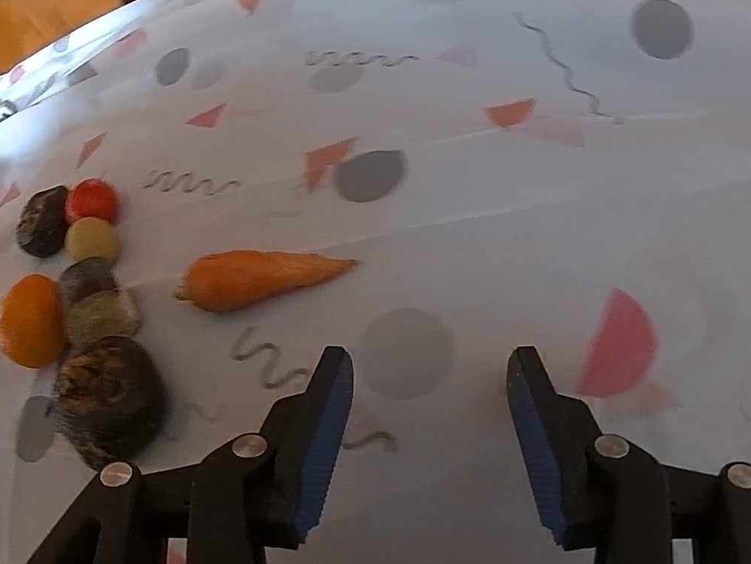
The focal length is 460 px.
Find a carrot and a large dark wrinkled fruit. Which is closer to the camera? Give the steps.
Carrot: at (233, 279), depth ≈ 14.8 cm
Large dark wrinkled fruit: at (108, 390), depth ≈ 11.7 cm
Depths: 11.7 < 14.8
Answer: large dark wrinkled fruit
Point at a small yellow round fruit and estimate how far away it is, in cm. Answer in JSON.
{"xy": [92, 238], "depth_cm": 16.8}
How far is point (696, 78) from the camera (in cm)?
18.8
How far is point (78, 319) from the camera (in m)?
0.13
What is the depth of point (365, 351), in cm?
14.2
